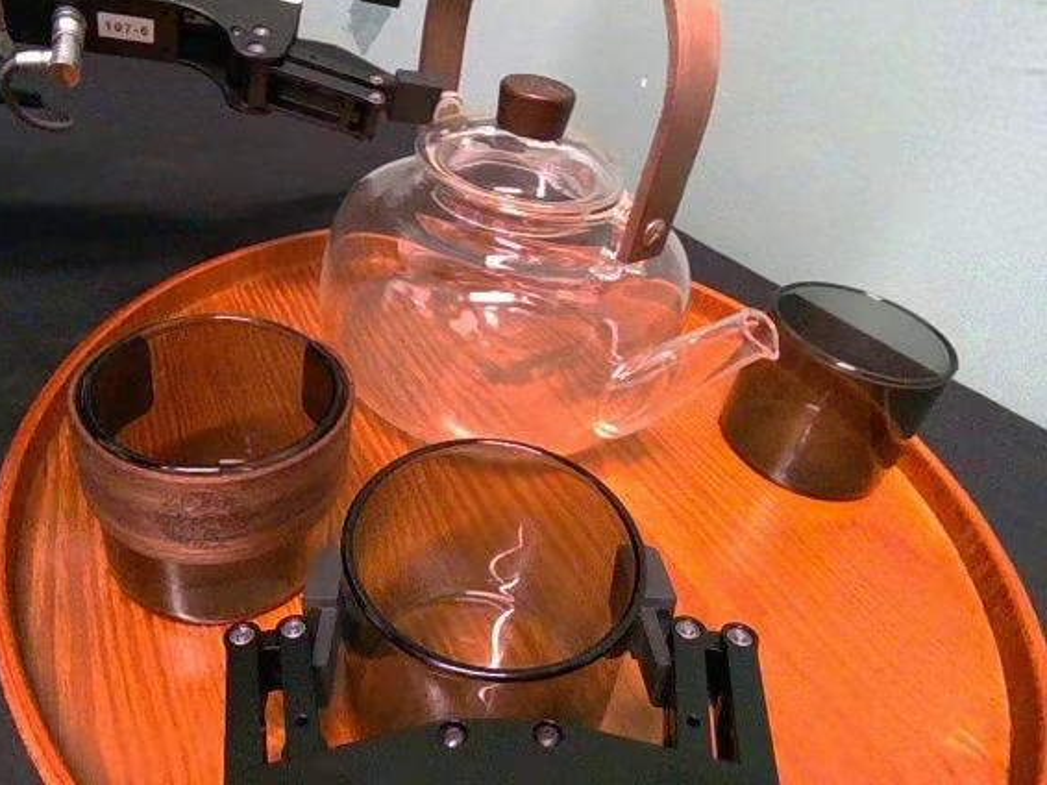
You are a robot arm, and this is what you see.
(1) How wide do my fingers need to spread to hold the brown cup at column 209, row 419?
Options: 0.017 metres | 0.009 metres | 0.033 metres | 0.063 metres
Solution: 0.063 metres
(2) how far between the tray at column 888, row 608 and the brown cup at column 209, row 419
Options: 0.105 metres | 0.229 metres | 0.501 metres
Solution: 0.229 metres
